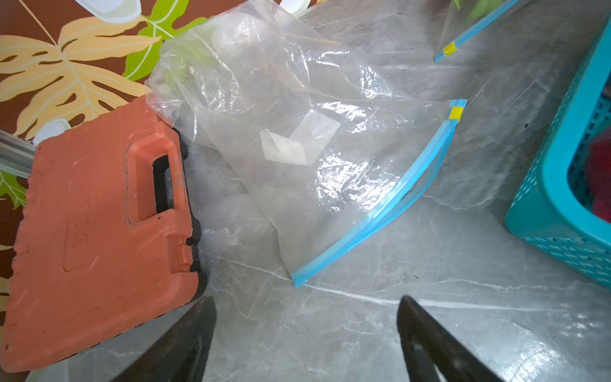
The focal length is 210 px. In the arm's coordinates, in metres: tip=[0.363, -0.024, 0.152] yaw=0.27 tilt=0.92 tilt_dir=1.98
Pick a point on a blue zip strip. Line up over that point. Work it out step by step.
Blue zip strip: pixel (382, 214)
Spot straight below the gripper: (328, 301)
Error right in the image ≈ 0.057 m
Error up in the image ≈ 0.068 m
Image right, in the arm's axes = (cos(yaw), sin(yaw)) = (cos(0.27), sin(0.27)) = (0.964, 0.267)
Image up, in the arm's axes = (-sin(yaw), cos(yaw)) = (-0.267, 0.964)
Move = error right · image right + error up · image up = 0.057 · (0.964, 0.267) + 0.068 · (-0.267, 0.964) = (0.037, 0.081) m
Goal = tip + move = (0.363, -0.024) + (0.037, 0.081) = (0.400, 0.057) m
Length of the move = √(0.037² + 0.081²) = 0.089 m
Lined up before the move (within 0.02 m)? 0.089 ≥ 0.02, so no
